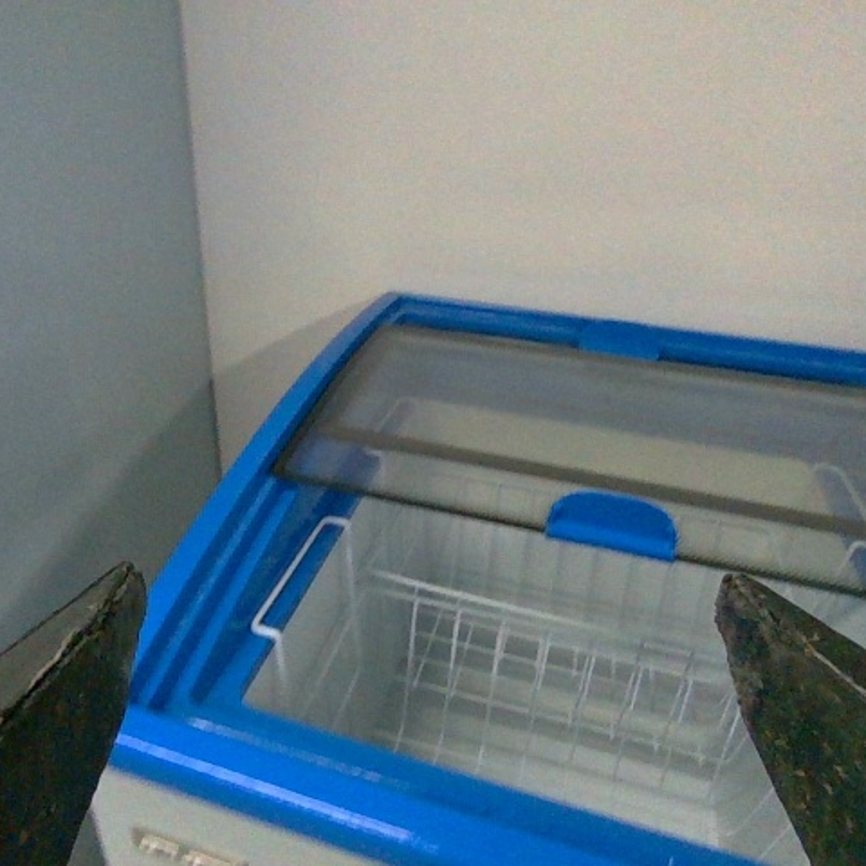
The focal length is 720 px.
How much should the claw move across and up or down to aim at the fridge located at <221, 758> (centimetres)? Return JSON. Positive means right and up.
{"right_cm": -8, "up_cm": -25}
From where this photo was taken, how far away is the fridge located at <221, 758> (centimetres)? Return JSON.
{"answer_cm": 36}
